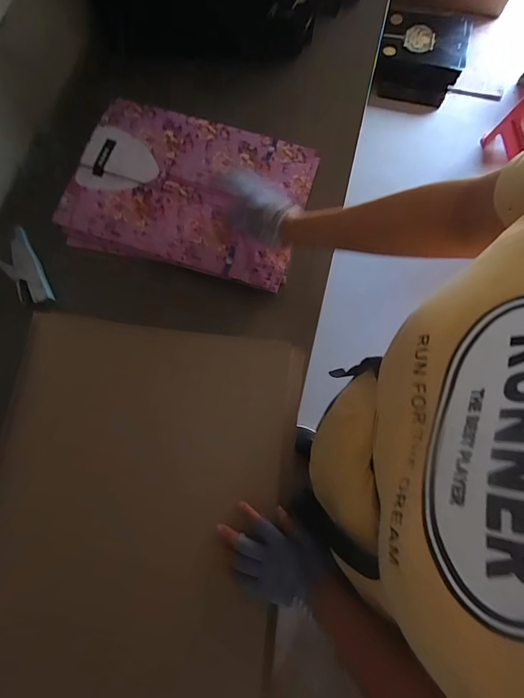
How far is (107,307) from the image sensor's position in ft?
2.151

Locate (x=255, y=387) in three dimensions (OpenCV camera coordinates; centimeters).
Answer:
(-1.3, 7.4, 69.7)

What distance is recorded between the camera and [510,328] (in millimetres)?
180

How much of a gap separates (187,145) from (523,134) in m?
1.581

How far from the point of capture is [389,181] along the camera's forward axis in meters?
1.655

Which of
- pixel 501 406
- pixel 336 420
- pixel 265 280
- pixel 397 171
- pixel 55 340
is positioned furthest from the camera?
pixel 397 171

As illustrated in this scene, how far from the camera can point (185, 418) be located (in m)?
0.682

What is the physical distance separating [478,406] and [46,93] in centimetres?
92.6

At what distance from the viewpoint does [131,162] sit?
0.632m

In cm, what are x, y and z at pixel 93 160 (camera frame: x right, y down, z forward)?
(-29.7, -33.1, 63.1)

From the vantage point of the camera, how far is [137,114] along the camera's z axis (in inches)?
26.13

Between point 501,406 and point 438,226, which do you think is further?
point 438,226

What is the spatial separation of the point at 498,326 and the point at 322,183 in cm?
115.7

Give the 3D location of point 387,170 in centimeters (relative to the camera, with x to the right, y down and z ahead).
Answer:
(57.0, -81.0, 162.9)

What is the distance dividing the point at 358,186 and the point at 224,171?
1.237 metres

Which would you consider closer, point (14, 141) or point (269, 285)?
point (269, 285)

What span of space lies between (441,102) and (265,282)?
62.85 inches

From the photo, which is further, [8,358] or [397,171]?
[397,171]

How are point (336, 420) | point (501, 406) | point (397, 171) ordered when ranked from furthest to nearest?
point (397, 171), point (336, 420), point (501, 406)

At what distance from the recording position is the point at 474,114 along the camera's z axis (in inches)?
61.54

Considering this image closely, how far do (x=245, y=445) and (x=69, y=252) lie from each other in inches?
18.96

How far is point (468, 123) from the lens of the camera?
155.3cm

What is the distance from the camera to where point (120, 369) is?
2.241 ft
